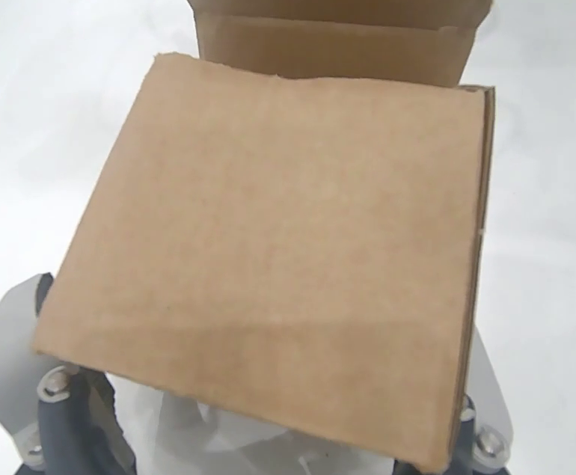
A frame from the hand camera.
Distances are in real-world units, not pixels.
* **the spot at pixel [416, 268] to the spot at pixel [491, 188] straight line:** 0.137 m
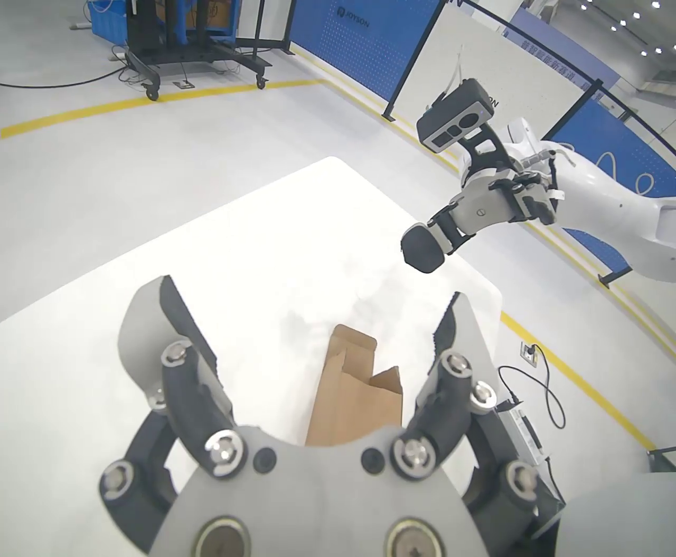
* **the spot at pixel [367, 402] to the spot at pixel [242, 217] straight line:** 0.369 m
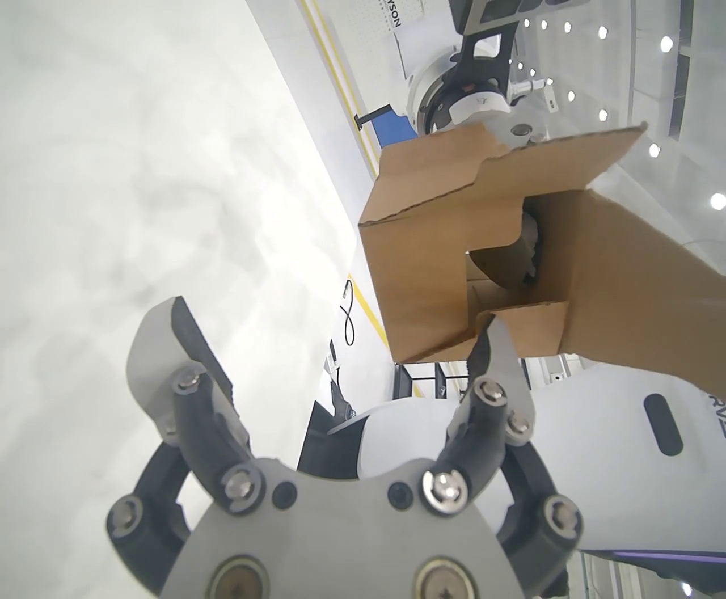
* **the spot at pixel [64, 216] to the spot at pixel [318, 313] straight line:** 0.368 m
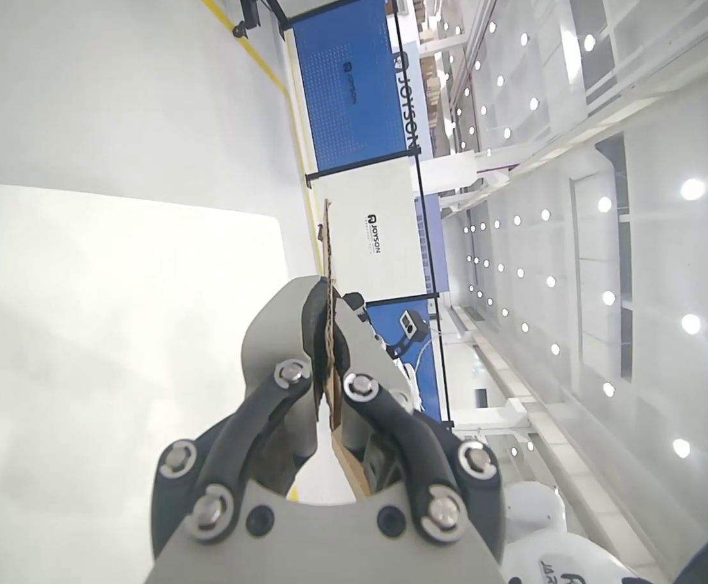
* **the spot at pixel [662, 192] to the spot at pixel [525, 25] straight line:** 3.109 m
